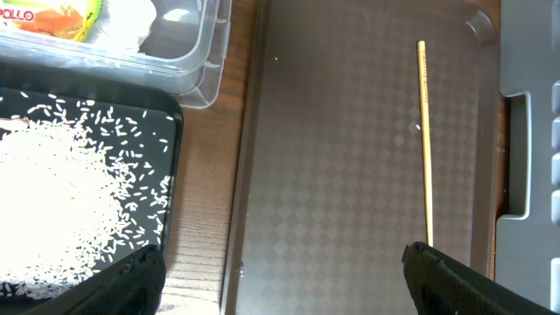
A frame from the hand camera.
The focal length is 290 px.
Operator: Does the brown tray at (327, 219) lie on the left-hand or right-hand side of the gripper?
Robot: It's right for the brown tray at (327, 219).
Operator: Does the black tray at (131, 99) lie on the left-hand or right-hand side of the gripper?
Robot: It's left for the black tray at (131, 99).
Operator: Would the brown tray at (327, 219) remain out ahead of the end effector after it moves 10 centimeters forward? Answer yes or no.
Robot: yes
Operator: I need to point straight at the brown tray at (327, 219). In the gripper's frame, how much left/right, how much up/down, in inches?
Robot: The gripper should go 1.9 inches to the right and 4.5 inches down.
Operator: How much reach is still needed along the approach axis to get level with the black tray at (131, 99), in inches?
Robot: Approximately 6.9 inches.
